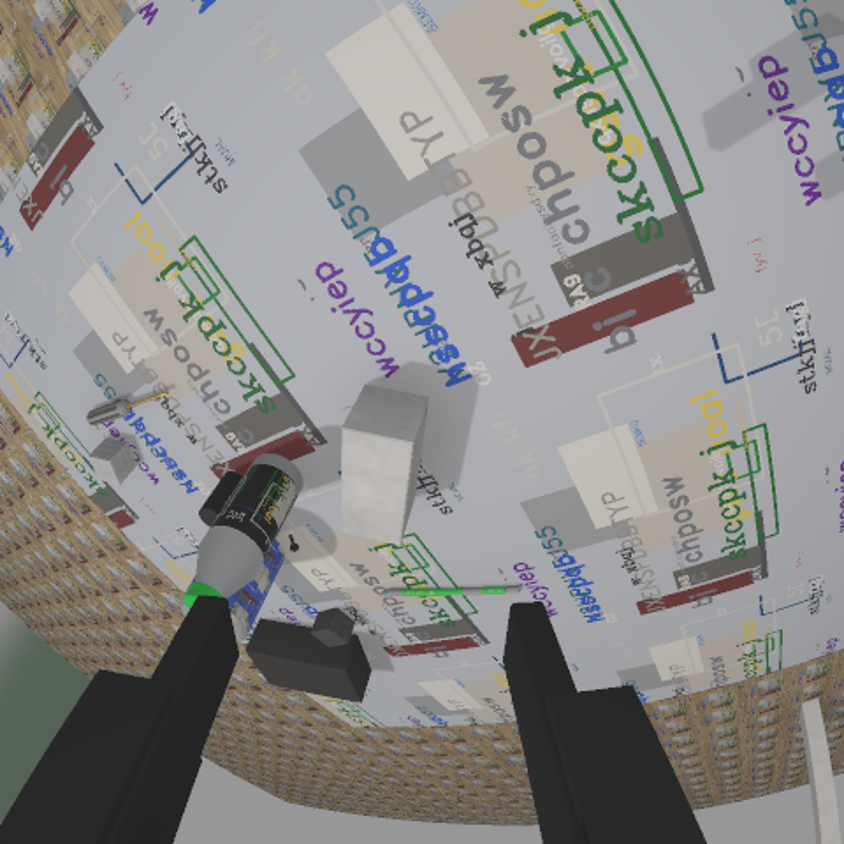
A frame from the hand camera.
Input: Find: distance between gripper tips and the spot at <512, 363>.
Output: 24.9 cm
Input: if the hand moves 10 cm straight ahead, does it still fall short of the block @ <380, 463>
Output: yes
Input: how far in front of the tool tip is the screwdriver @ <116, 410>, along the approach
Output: 31.8 cm
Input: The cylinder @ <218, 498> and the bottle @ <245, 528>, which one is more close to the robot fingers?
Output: the bottle
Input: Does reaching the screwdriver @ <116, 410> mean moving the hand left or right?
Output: left
